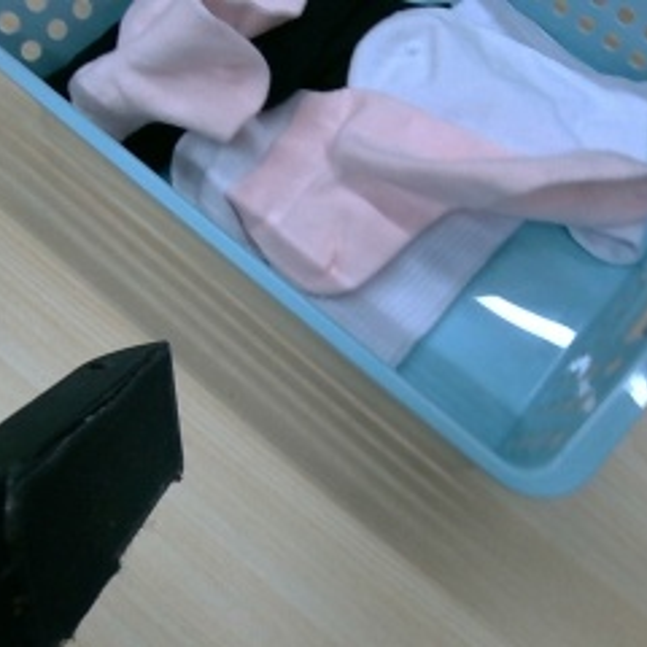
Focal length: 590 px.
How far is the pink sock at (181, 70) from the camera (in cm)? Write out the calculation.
Physical size ~ 7.7 cm
Endpoints: (79, 70), (268, 70)
Size in pixels = 268 - 79 = 189 px
Distance = focal length * physical size / size in pixels = 590 * 7.7 / 189 = 24.0 cm
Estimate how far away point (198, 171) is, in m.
0.251
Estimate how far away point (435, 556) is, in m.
0.232
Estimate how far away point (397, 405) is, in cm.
24.7
